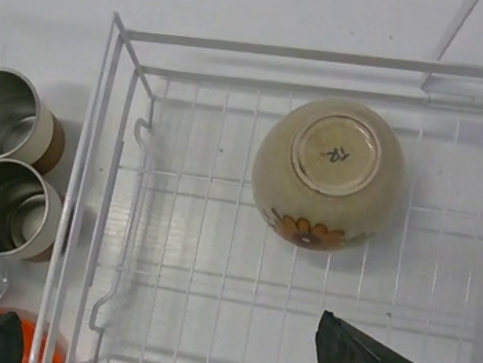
Query: Is the strip of image to the left of the beige bowl at (330, 164) wider than the strip to its right?
Result: Yes.
Query: Is the beige bowl at (330, 164) more or less of a hazard to an arm working on the left side of the view than to one on the right?
Result: Less.
